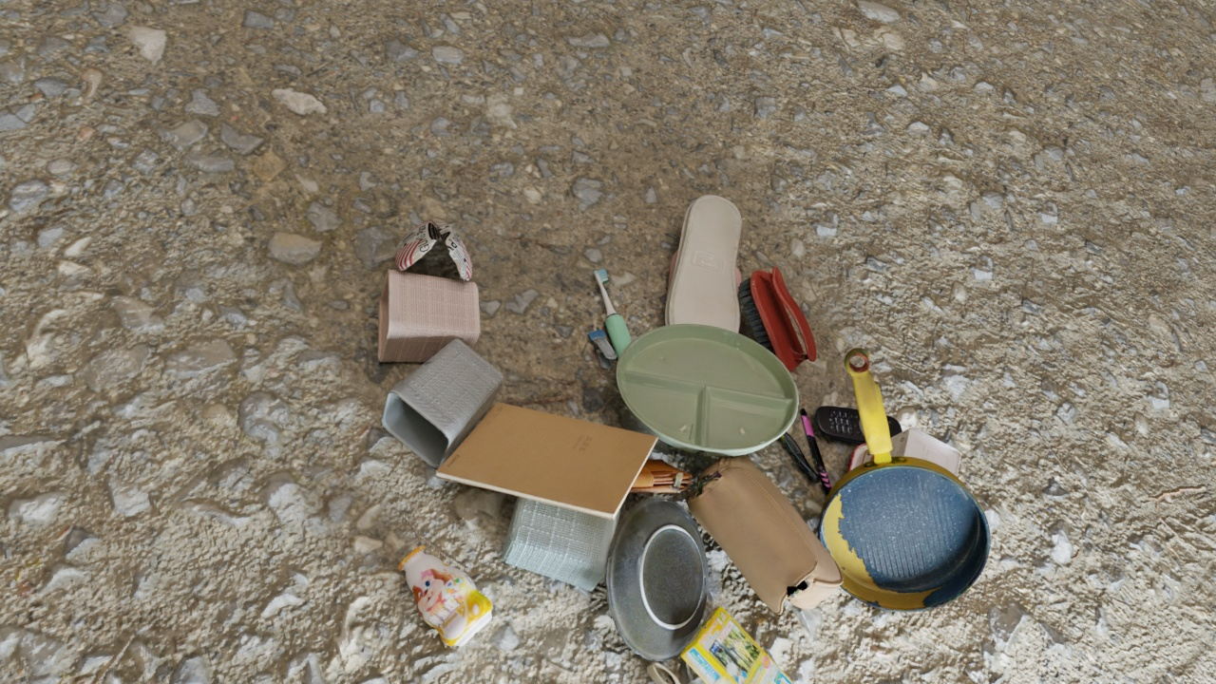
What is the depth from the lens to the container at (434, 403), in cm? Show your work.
Edges: (478, 354), (403, 443)
Real span across the view ~ 13.7 cm
Span in pixels = sqrt((478 - 403)**2 + (443 - 354)**2) = 116 px
Focal length ~ 870 px
Distance from the camera = focal length * real span / span in pixels = 870 * 13.7 / 116 = 102.8 cm
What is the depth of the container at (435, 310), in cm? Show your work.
Edges: (378, 316), (479, 316)
Real span across the view ~ 12.3 cm
Span in pixels = 479 - 378 = 101 px
Distance from the camera = focal length * real span / span in pixels = 870 * 12.3 / 101 = 106.0 cm
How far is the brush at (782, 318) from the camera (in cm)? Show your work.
Edges: (751, 273), (801, 364)
Real span across the view ~ 14.3 cm
Span in pixels = sqrt((801 - 751)**2 + (364 - 273)**2) = 104 px
Distance from the camera = focal length * real span / span in pixels = 870 * 14.3 / 104 = 119.6 cm
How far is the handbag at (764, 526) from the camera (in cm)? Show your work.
Edges: (708, 467), (819, 605)
Real span across the view ~ 20.8 cm
Span in pixels = sqrt((819 - 708)**2 + (605 - 467)**2) = 177 px
Distance from the camera = focal length * real span / span in pixels = 870 * 20.8 / 177 = 102.2 cm
